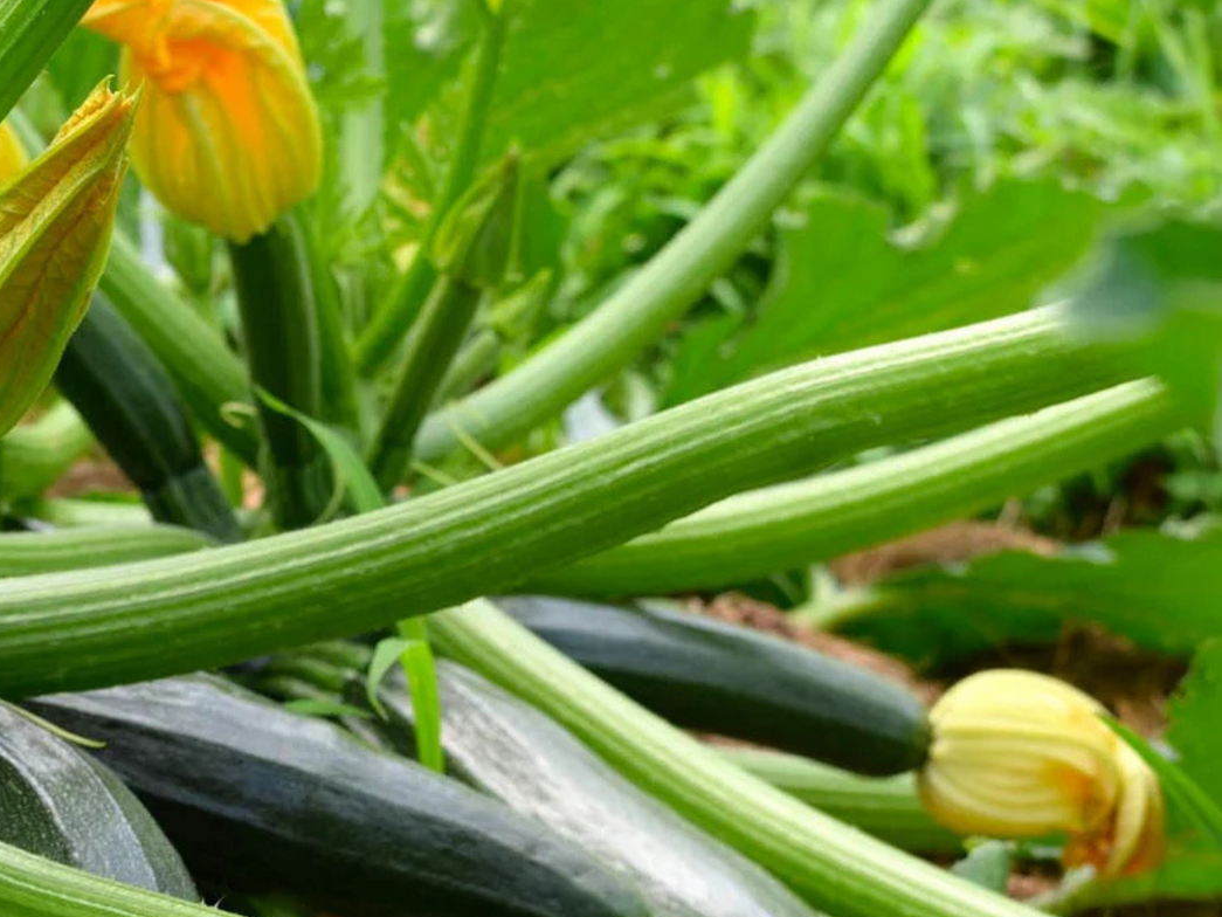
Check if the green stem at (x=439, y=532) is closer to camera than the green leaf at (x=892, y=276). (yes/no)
Yes.

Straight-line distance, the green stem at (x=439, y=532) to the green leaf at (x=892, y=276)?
49.0 cm.

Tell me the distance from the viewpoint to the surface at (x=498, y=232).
103.9 cm.

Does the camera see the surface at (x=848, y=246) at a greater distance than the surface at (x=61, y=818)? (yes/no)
Yes.

